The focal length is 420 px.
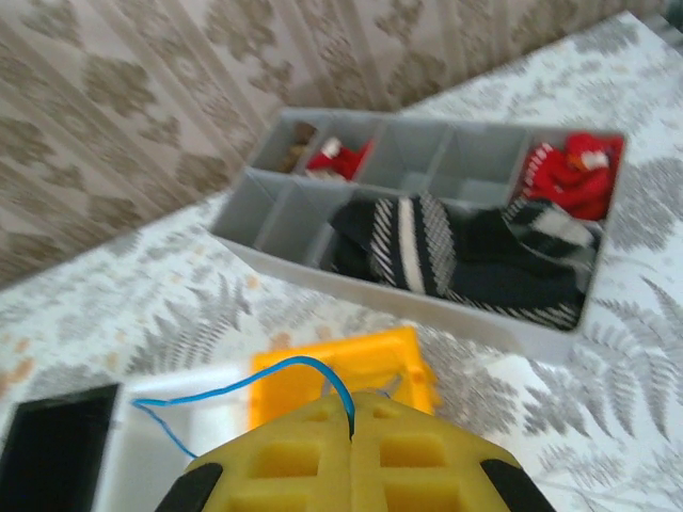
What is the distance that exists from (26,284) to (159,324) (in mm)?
282

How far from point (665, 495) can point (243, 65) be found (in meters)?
0.48

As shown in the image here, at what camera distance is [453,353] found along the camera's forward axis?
0.33 meters

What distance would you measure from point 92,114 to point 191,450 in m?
0.35

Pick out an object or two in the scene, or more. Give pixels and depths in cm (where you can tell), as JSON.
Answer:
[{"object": "grey tray", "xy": [416, 144], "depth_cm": 37.2}, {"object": "yellow bin", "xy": [411, 368], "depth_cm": 25.9}, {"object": "thin blue wire", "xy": [299, 361]}]

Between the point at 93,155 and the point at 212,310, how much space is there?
0.23 meters

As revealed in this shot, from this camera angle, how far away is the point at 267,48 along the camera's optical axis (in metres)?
0.41

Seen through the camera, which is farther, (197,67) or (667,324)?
(197,67)

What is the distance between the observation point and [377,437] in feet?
0.23

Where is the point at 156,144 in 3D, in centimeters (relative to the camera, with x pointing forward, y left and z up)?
(47.9, 21.8, 12.9)

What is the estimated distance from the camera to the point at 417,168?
15.65 inches

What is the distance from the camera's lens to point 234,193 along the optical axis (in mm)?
395

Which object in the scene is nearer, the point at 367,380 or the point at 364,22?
the point at 367,380

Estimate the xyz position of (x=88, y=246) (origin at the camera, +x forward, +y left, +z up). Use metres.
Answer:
(0.600, 0.373, 0.013)

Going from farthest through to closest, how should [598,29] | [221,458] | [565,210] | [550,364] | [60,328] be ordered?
[60,328]
[598,29]
[550,364]
[565,210]
[221,458]

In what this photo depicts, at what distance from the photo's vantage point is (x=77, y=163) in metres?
0.48

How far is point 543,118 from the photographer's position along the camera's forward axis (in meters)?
0.40

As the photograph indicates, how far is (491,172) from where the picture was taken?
13.99 inches
